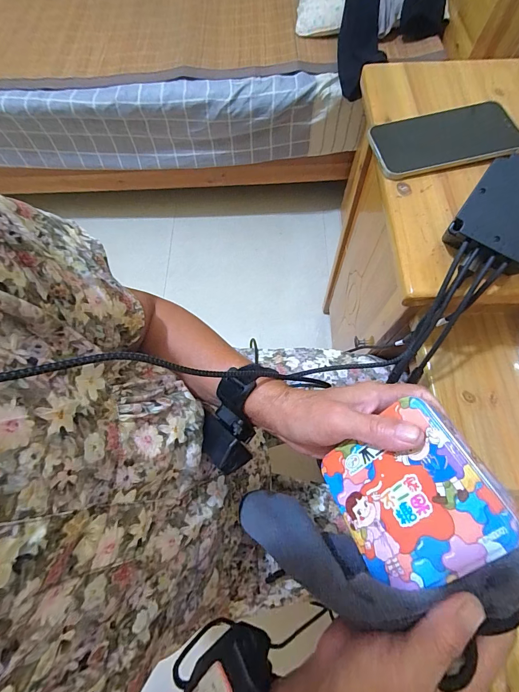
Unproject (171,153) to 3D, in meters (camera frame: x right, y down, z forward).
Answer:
(-0.260, -0.600, 0.948)

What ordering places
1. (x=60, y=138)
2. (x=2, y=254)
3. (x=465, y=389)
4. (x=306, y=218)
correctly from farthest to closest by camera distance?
(x=306, y=218) → (x=60, y=138) → (x=465, y=389) → (x=2, y=254)

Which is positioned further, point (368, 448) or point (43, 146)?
point (43, 146)

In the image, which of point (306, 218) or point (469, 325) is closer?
point (469, 325)

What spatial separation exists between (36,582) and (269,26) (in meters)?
1.336

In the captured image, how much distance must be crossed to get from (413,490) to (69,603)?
229 mm

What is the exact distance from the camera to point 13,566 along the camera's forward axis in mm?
191

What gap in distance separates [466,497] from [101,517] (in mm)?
237

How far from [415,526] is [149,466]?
0.199 m

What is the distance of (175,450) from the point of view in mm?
309

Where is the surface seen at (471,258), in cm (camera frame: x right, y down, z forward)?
(19.1, -8.2, 27.1)

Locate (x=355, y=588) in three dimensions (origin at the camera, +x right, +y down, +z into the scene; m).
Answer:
(0.064, 0.150, 0.231)

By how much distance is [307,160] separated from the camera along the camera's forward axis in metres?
0.998

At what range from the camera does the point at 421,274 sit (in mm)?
301

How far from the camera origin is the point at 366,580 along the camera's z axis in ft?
0.754

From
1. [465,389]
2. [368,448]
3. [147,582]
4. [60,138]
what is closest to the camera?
[368,448]

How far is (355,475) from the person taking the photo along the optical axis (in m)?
0.262

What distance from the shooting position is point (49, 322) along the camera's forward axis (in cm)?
22.3

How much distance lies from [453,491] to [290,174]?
1.105m

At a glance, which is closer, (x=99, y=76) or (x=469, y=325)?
(x=469, y=325)

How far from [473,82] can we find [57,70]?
3.407 ft

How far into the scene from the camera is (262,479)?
0.470 meters

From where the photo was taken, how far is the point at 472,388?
1.192 ft
